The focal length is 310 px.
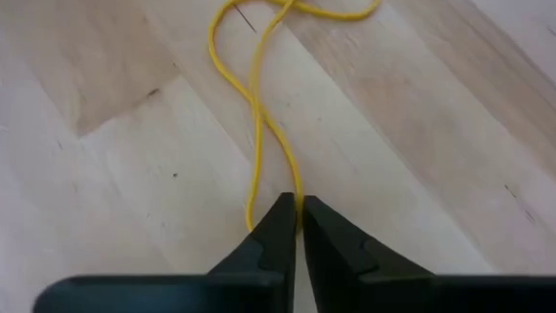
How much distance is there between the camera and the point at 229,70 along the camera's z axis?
12.0 centimetres

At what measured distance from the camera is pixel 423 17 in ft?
0.41

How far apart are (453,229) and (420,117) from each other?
4.4 cm

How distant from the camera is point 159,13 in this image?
12.0 cm

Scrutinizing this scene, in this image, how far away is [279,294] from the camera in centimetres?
3.5

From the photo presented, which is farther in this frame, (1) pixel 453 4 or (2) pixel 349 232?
(1) pixel 453 4

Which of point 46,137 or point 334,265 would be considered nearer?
point 334,265

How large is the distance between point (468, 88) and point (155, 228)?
13.1 cm

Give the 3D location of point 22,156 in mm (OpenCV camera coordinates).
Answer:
(-91, 0, 107)

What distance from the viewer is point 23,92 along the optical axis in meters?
0.11

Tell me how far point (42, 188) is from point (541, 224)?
183 mm

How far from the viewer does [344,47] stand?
12.2cm

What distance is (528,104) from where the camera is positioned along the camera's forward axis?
12.3 centimetres

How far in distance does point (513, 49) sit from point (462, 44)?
0.069 ft

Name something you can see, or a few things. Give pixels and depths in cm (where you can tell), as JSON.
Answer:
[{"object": "thin yellow rubber band", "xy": [255, 98]}, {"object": "counter", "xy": [78, 201], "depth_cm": 10.8}]

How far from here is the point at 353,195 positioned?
115mm

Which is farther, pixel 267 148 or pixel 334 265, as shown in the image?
pixel 267 148

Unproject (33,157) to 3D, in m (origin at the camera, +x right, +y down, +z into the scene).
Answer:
(-0.087, 0.000, 0.108)
